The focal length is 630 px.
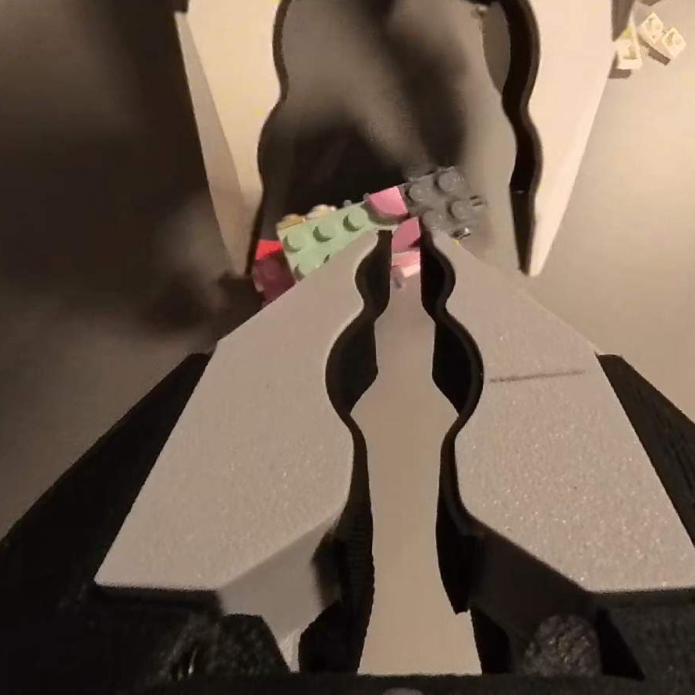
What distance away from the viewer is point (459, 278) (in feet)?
0.37

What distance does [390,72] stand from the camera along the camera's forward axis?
0.20 m

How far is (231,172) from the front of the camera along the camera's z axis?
0.15 meters

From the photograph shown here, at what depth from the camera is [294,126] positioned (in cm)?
19.5

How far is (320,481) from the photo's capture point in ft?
0.26

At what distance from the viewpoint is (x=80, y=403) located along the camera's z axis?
0.18 metres

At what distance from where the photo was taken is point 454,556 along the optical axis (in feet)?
0.25

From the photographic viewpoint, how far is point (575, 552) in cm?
6.8

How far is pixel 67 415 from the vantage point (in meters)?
0.18
